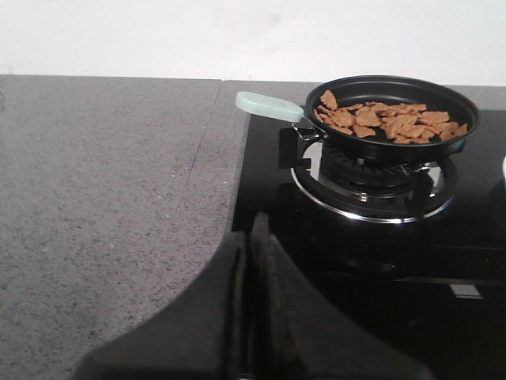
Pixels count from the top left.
What length does the pale-green handle have (mm)?
63 millimeters.
Which one is more in the foreground, the pale-green handle or the black frying pan?
The pale-green handle.
